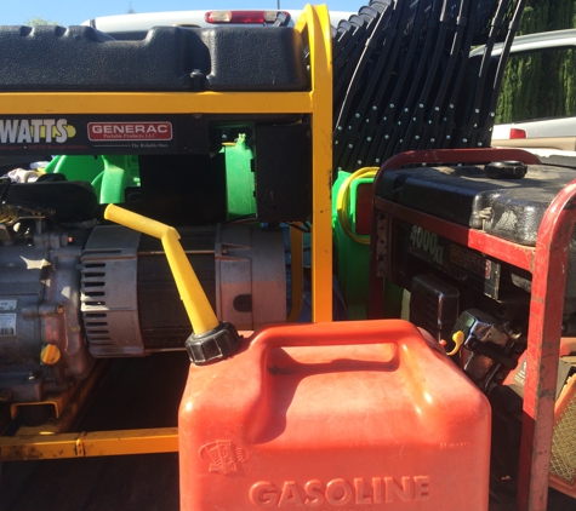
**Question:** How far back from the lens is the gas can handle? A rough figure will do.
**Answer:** 76 cm.

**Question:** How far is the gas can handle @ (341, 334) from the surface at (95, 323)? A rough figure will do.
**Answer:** 28 cm.

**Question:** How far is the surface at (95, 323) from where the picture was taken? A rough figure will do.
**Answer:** 89 cm.

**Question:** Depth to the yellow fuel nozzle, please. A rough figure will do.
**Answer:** 77 cm.

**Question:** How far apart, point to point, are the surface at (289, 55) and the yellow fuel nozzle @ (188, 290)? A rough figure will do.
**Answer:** 25 cm.

